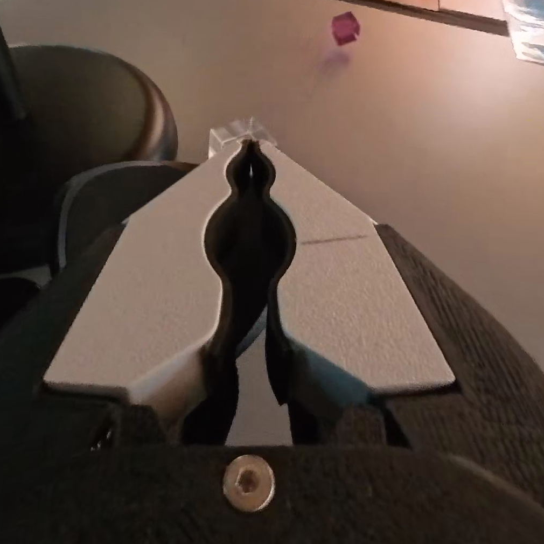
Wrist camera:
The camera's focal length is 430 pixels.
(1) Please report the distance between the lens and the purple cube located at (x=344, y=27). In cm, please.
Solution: It's roughly 45.6 cm from the lens.
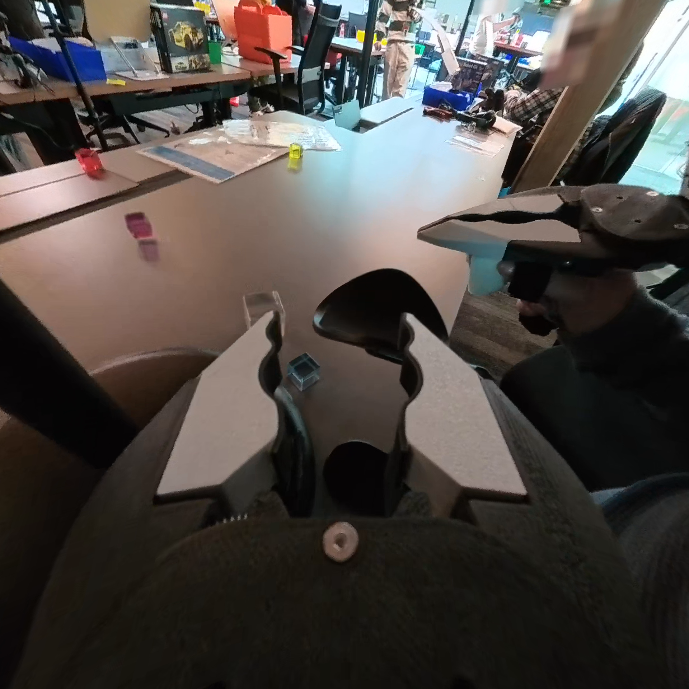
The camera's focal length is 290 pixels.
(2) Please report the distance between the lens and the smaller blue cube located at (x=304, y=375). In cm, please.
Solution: It's roughly 28.7 cm from the lens.
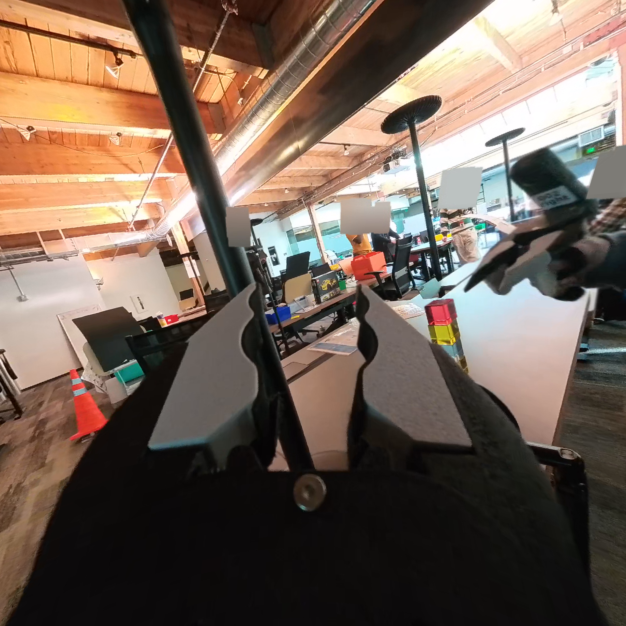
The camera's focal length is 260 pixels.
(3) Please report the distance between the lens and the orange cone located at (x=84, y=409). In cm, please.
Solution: It's roughly 279.2 cm from the lens.
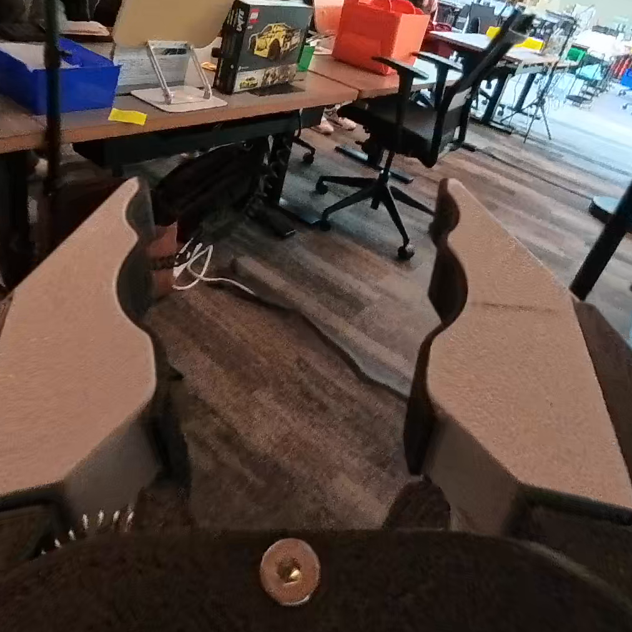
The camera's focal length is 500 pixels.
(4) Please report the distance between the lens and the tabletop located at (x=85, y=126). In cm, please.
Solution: It's roughly 98.4 cm from the lens.
